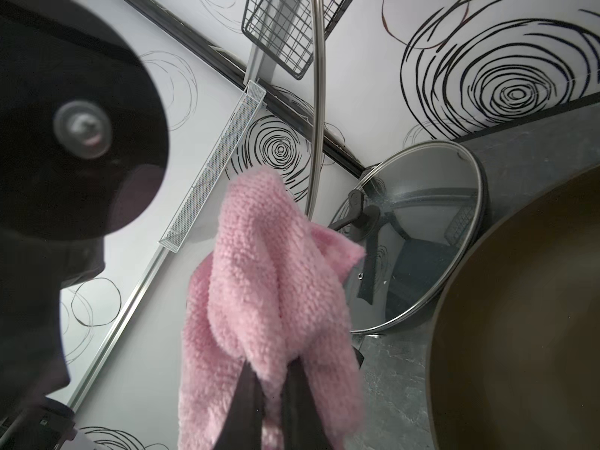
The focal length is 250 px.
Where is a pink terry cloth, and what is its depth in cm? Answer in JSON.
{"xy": [268, 313], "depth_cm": 7.9}
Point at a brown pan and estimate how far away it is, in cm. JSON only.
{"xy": [533, 369], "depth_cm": 21.7}
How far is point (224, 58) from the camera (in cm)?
69.5
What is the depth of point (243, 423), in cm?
6.3
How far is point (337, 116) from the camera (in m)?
0.691
